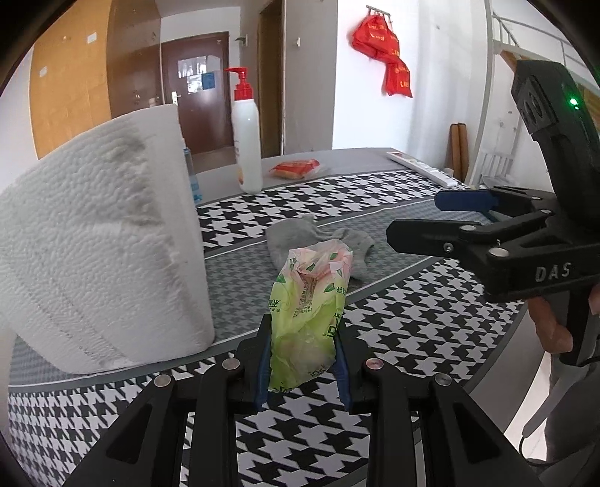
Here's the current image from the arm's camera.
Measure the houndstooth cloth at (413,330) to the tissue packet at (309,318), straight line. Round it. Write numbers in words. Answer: twelve centimetres
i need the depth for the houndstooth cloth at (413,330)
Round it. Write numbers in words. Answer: seventeen centimetres
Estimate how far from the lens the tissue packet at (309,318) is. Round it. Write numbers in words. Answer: ten centimetres
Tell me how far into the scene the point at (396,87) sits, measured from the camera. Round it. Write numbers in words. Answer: one hundred seven centimetres
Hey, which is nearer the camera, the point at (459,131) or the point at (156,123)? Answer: the point at (156,123)
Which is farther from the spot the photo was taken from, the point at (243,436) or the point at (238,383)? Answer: the point at (243,436)
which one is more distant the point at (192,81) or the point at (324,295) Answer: the point at (192,81)
